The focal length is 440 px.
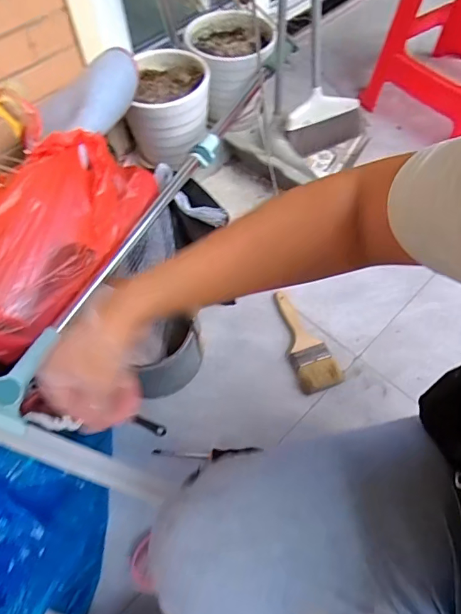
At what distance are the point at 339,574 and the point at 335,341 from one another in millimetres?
582

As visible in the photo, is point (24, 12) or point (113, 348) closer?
point (113, 348)

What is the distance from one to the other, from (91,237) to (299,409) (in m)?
0.466

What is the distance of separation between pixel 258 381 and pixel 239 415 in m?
0.077

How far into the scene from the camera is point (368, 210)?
30.8cm

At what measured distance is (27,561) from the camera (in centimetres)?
47.8

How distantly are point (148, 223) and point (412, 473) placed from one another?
20.73 inches

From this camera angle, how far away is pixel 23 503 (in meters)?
0.509

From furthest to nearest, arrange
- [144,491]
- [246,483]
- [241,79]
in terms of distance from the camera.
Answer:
[241,79]
[144,491]
[246,483]

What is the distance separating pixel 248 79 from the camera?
102.9 centimetres

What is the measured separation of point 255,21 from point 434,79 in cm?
43.9

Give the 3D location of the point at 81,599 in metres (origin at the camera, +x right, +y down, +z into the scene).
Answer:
(-0.219, 0.430, 0.639)

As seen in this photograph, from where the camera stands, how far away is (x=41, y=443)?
499 millimetres

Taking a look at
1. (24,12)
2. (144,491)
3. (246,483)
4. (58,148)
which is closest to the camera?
(246,483)

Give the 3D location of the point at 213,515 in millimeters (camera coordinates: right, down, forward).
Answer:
(-12, 143, 299)

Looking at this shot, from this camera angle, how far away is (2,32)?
0.780 meters

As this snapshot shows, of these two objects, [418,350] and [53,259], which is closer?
[53,259]

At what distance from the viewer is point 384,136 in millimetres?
1169

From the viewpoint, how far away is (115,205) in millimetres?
661

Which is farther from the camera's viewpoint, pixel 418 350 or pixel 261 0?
pixel 261 0

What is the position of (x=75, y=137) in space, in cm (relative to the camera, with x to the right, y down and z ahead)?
(-22.4, -24.4, 63.3)

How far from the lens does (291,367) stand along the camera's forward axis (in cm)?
83.3

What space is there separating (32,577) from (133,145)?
0.950m
